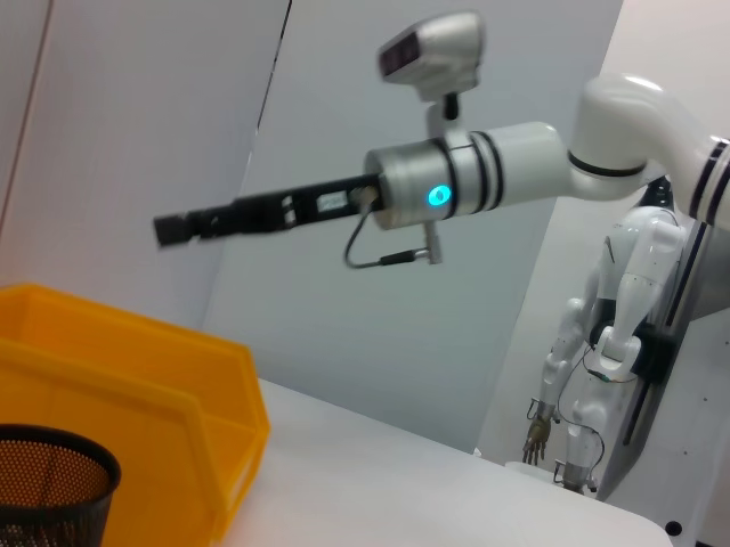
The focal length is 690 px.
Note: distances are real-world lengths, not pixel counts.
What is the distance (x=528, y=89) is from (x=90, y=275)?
0.550m

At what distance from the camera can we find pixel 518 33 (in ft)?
2.760

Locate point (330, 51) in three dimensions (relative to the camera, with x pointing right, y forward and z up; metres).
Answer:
(-0.033, 0.848, 0.273)

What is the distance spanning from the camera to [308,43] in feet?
2.784

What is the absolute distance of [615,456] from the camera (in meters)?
1.928

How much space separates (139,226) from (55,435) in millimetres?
354

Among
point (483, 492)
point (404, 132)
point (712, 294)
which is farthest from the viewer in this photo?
point (712, 294)

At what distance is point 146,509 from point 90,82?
1.065 ft

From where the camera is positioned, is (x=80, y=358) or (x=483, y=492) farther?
(x=483, y=492)

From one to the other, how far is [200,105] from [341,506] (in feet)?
1.373

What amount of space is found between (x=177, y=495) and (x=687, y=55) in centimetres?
245.2

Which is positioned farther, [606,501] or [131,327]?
[606,501]

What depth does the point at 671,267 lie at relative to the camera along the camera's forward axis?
177.8 centimetres

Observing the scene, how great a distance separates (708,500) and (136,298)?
68.86 inches

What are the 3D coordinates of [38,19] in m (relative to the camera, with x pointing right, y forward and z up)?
(-0.214, 0.470, 0.172)

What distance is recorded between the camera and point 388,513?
0.609 metres

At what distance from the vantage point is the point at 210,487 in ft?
1.373

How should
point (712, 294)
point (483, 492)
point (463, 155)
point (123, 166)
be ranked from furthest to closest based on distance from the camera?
point (712, 294), point (483, 492), point (123, 166), point (463, 155)

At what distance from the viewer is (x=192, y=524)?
1.403 feet

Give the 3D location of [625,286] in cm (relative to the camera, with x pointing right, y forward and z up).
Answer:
(68.6, 179.3, -2.7)

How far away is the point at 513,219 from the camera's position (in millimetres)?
887

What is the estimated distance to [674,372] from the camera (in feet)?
6.149

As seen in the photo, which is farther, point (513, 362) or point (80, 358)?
point (513, 362)
